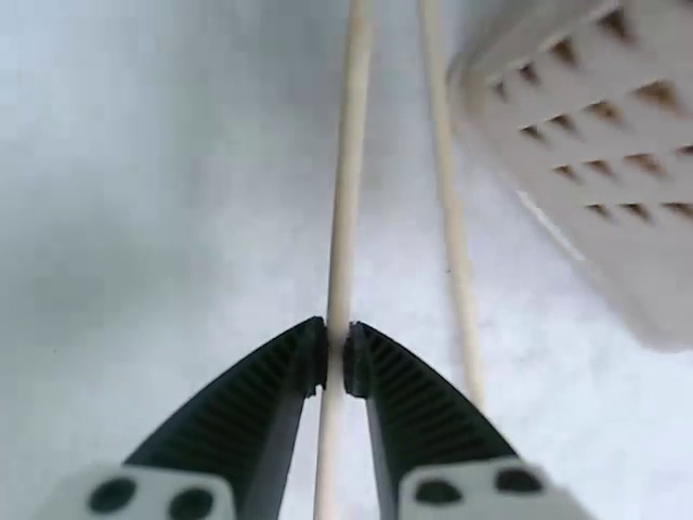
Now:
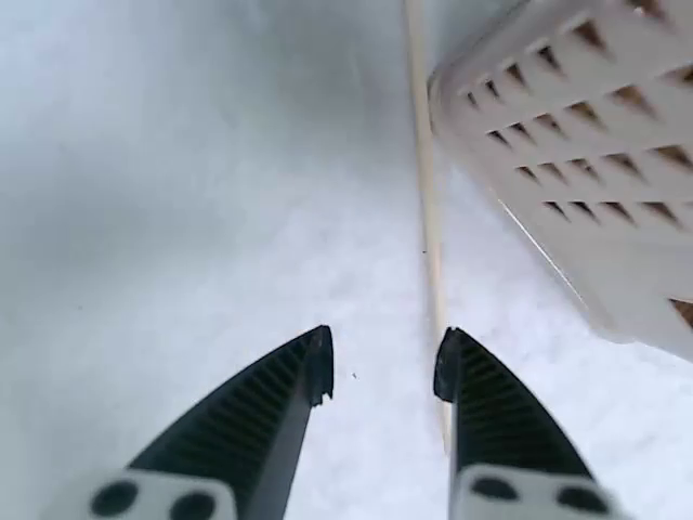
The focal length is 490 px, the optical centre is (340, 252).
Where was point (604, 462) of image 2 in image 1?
[659, 483]
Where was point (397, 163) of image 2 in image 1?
[414, 173]
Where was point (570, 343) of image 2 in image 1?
[617, 359]
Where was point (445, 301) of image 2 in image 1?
[477, 323]
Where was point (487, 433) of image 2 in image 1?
on the gripper
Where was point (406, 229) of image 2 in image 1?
[429, 246]
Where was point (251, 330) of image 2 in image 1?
hidden
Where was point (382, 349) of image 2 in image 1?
hidden
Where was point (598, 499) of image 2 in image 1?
on the gripper
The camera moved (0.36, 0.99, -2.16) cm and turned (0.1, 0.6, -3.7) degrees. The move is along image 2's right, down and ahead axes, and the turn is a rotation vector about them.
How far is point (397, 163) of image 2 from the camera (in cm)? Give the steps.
In image 1: (414, 173)
Lens distortion: small
Corrected for the turn = (414, 173) rotated by (-0.1, -0.6, 3.7) degrees = (414, 179)
Shift in x = 414 - 397 = 17 px
Pixels from centre = 414 - 340 = 74 px
Depth = (focal length · move right - pixels from centre · move ahead) / shift = (490 · 0.36 - 74 · (-2.16)) / 17 = (176.4 - (-159.84)) / 17 = 336.24 / 17 = 19.8 cm
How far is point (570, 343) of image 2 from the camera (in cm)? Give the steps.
In image 1: (617, 359)
Lens distortion: small
Corrected for the turn = (617, 359) rotated by (-0.1, -0.6, 3.7) degrees = (603, 377)
Shift in y = 377 - 343 = 34 px
Pixels from centre = 377 - 252 = 125 px
Depth = (focal length · move down - pixels from centre · move ahead) / shift = (490 · 0.99 - 125 · (-2.16)) / 34 = (485.1 - (-270)) / 34 = 755.1 / 34 = 22.2 cm
